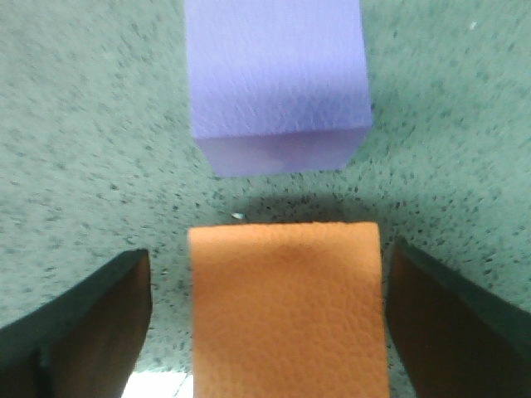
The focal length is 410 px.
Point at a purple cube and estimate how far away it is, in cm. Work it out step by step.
Location: (280, 95)
Edge pixels: (190, 89), (367, 77)
Size in pixels = √((367 - 190)² + (89 - 77)²) = 177 px
Physical size ≈ 6.0 cm
Distance = focal length × physical size / size in pixels = 410 × 6.0 / 177 = 13.9 cm
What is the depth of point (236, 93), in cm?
13.8
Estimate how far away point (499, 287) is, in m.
0.179
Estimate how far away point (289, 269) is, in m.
0.123
